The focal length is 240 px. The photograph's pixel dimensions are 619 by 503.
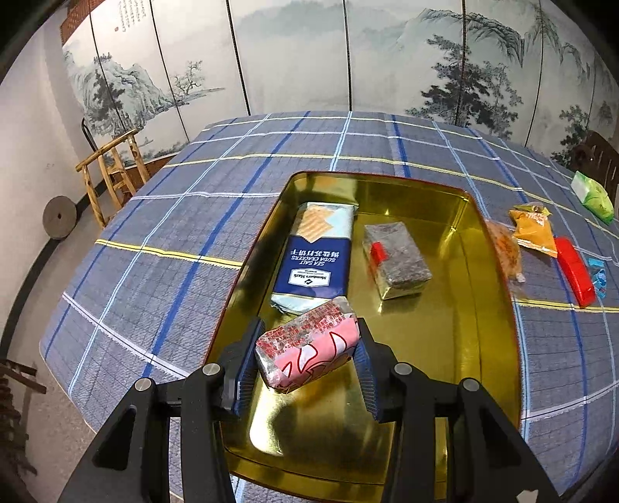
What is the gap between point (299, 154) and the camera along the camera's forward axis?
1.133 feet

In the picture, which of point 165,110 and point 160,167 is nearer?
point 165,110

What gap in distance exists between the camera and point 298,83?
0.84 m

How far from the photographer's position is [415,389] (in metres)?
0.06

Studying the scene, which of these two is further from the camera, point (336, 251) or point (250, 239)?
point (250, 239)

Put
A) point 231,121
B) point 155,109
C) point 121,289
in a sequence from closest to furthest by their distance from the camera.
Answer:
1. point 121,289
2. point 231,121
3. point 155,109

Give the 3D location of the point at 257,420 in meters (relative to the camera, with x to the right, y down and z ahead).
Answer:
(-0.033, 0.103, 0.129)

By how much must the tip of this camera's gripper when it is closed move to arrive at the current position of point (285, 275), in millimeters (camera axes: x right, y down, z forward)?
(-17, -25, 48)

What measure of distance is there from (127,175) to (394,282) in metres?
1.31

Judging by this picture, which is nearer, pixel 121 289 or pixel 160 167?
pixel 121 289

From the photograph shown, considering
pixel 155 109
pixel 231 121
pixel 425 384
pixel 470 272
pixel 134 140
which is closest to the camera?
pixel 425 384

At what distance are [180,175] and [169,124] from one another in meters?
1.19

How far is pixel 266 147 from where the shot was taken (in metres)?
0.38

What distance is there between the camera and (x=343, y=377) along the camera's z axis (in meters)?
0.14

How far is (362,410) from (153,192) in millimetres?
427

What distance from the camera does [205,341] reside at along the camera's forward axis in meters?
0.17

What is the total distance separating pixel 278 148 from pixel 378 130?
20.0cm

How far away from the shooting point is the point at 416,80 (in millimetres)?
704

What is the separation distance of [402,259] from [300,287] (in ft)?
0.26

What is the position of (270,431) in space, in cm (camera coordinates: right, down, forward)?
(-2.4, 10.8, 12.4)

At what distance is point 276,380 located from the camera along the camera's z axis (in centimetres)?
8.6

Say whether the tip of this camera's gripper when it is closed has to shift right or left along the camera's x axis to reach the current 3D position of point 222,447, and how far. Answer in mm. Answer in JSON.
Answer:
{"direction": "left", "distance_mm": 23}

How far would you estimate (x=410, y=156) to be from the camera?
32.2cm

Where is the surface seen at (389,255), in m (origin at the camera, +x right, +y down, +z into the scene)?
(0.061, -0.005, 0.171)

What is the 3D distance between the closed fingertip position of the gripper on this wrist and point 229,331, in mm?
46

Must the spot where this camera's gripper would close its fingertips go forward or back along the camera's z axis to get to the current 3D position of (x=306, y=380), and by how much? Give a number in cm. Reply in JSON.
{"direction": "back", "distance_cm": 3.6}

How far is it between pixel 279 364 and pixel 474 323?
156 mm
